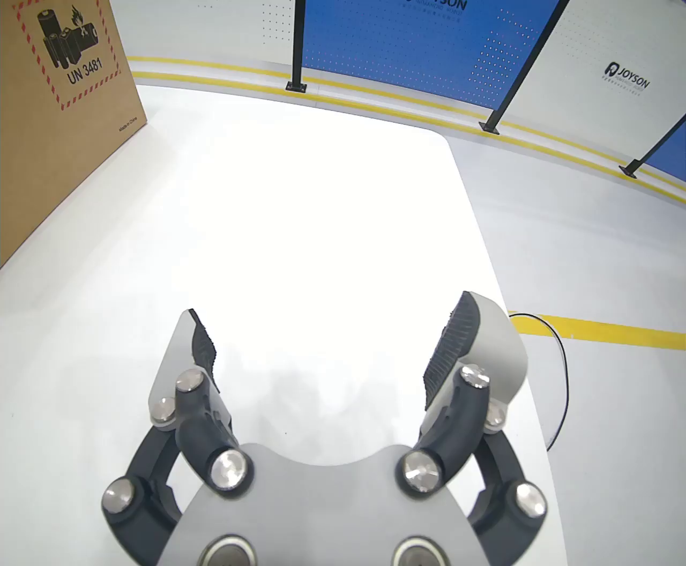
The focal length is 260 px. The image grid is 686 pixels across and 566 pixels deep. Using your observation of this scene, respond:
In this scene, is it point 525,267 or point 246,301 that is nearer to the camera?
point 246,301

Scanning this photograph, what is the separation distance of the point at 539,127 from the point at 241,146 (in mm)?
2580

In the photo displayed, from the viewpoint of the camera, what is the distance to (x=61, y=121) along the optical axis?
8.42 inches

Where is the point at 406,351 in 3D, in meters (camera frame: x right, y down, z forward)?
(0.059, 0.053, 0.209)

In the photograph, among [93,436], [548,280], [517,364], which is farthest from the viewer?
[548,280]

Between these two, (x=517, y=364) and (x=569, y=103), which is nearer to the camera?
(x=517, y=364)

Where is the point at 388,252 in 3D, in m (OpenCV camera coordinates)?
(0.056, -0.035, 0.263)

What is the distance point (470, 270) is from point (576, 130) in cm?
269.4

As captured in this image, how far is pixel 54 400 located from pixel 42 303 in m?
0.08

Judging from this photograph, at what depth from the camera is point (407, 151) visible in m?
0.37

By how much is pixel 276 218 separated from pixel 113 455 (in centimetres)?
22.0

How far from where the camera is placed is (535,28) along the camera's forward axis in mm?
1335

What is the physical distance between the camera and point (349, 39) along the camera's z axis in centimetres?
152.4

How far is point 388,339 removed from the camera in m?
0.21

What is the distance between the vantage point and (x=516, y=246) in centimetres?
132.7

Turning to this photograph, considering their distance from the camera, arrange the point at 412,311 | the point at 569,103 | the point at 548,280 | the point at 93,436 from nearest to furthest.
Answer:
the point at 93,436 → the point at 412,311 → the point at 548,280 → the point at 569,103

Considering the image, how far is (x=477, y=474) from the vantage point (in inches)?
6.69

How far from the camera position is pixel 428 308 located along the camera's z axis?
23.4 centimetres

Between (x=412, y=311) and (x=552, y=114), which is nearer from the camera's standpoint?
(x=412, y=311)

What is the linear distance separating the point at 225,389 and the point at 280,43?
7.232ft

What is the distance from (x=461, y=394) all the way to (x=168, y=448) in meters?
0.09

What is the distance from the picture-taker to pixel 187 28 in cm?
151.3

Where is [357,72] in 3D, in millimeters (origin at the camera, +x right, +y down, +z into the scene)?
(176, -1497, 1687)
